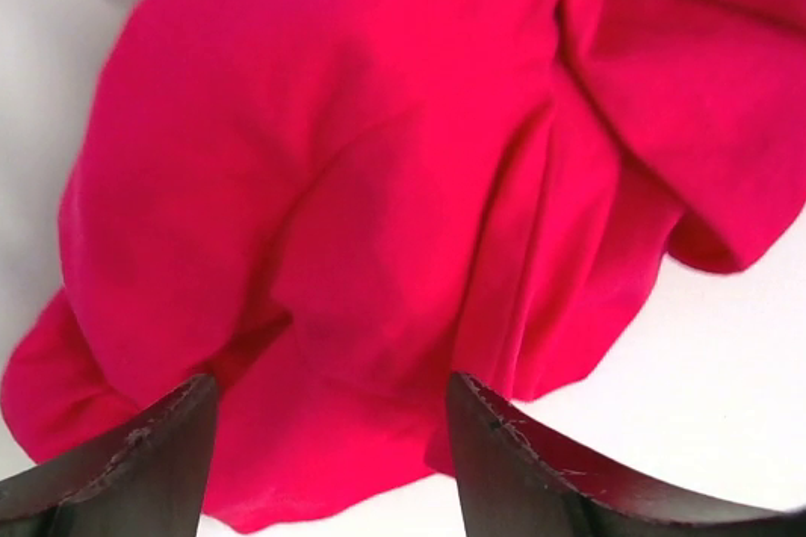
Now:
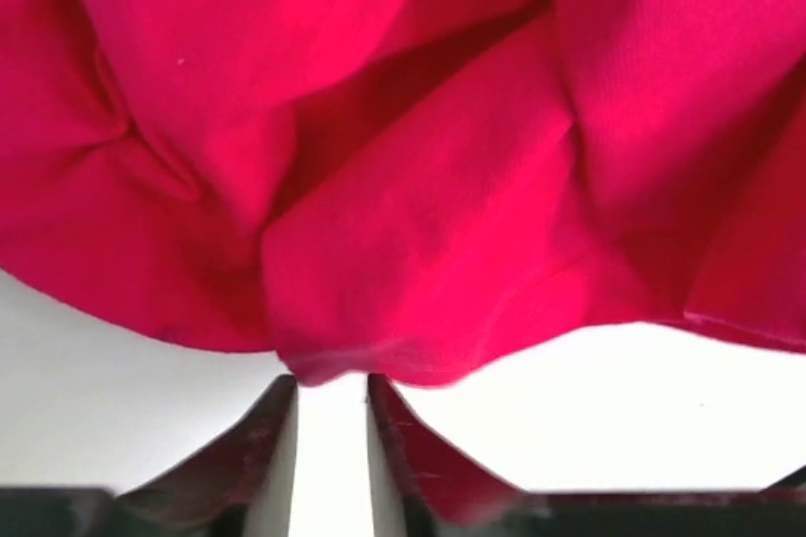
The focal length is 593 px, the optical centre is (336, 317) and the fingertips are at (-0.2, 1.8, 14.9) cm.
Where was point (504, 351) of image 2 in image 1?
[365, 495]
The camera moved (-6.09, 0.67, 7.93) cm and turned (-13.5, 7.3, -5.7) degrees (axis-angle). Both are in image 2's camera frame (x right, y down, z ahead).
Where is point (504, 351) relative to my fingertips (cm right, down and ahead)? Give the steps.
Match in image 1: (365, 495)
Lens distortion: small
With the camera's turn undone = (365, 495) rotated by (13.5, -7.3, 5.7) degrees = (279, 349)
Parallax in x = 279 - 504 = -225 px
Pixels from centre = 279 - 336 = -57 px
Depth = (focal length * move right - pixels from centre * move ahead) / parallax = (593 * (-6.09) - (-57) * 7.93) / (-225) = (-3611.37 - (-452.01)) / (-225) = -3159.36 / (-225) = 14.0 cm
Right of the camera = (x - centre x) * depth / focal length = (504 - 336) * 14.0 / 593 = 4.0 cm
Down from the camera = (y - centre y) * depth / focal length = (351 - 317) * 14.0 / 593 = 0.8 cm
From the fingertips = (right, down, depth) - fingertips = (4.0, 0.8, 14.0) - (-0.2, 1.8, 14.9) = (4.2, -1.0, -0.9) cm
Between the fingers? maybe
